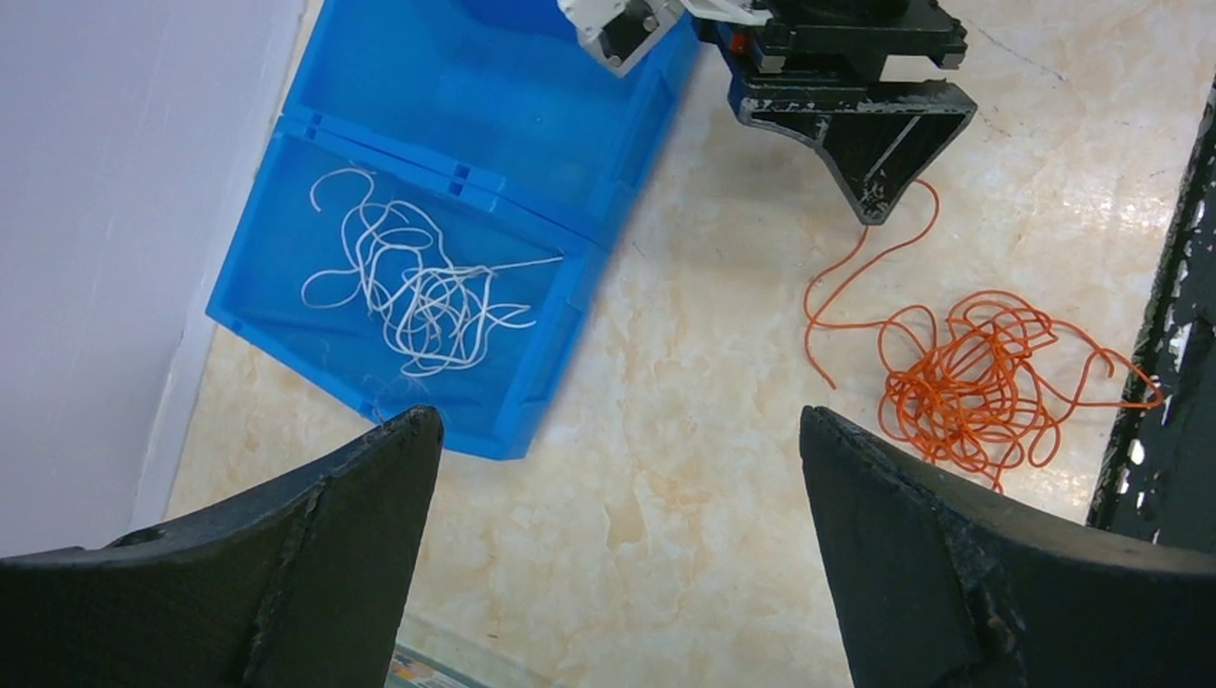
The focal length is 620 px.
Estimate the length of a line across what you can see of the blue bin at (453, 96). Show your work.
Physical size ≈ 25.0 cm
Edge pixels: (277, 123), (607, 255)
Size in the image = √((607 - 277)² + (255 - 123)²) = 355 px
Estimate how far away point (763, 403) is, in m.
0.390
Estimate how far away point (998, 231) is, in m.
0.348
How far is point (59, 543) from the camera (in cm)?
56.2
